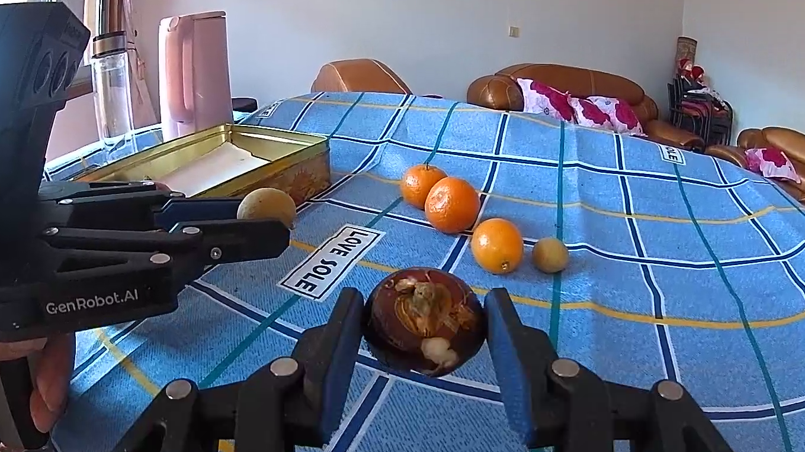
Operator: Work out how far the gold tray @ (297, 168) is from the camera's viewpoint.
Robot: 32.6 centimeters.
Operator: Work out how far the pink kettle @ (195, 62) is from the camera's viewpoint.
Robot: 45.6 centimeters.
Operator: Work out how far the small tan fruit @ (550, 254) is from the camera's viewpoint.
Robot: 24.4 centimeters.
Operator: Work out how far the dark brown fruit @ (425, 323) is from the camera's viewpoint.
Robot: 10.5 centimeters.
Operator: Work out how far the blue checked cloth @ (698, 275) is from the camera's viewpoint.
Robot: 23.0 centimeters.
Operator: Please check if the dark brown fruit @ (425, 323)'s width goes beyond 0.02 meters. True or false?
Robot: True.
